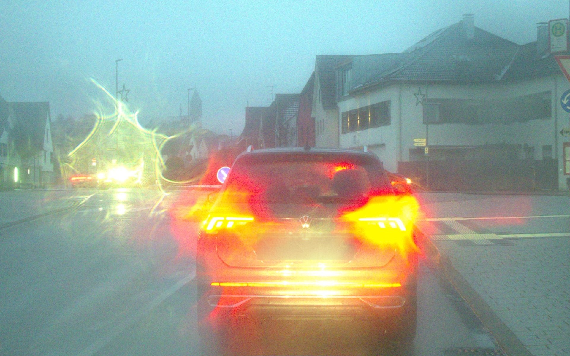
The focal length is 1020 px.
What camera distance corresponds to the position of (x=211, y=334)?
301 inches

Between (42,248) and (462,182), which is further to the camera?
(462,182)

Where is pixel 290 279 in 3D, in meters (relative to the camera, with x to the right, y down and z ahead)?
(0.06, 0.78, 7.63)

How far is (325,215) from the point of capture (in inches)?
304

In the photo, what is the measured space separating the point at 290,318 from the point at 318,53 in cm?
198

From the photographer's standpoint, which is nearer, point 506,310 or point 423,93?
point 506,310

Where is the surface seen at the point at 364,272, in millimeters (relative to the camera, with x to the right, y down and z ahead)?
(612, 730, 7631)

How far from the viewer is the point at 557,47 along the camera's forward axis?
22945mm

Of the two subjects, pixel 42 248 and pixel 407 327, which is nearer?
pixel 407 327

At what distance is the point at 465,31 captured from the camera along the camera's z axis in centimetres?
7663

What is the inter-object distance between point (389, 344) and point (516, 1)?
1622cm

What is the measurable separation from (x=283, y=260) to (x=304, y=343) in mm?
635

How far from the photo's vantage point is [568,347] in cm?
820

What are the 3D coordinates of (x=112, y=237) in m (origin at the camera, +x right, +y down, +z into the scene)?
(-3.26, 1.19, 19.40)

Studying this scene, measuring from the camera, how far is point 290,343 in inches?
300

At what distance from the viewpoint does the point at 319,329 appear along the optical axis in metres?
7.56

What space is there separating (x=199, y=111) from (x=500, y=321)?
16824 millimetres

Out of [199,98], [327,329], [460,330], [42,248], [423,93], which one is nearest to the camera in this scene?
[327,329]

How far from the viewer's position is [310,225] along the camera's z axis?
7.68 meters

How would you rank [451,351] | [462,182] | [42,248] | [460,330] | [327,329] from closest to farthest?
[327,329]
[451,351]
[460,330]
[42,248]
[462,182]

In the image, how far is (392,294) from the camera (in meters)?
7.60

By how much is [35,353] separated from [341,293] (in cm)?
253

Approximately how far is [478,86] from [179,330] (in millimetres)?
62907
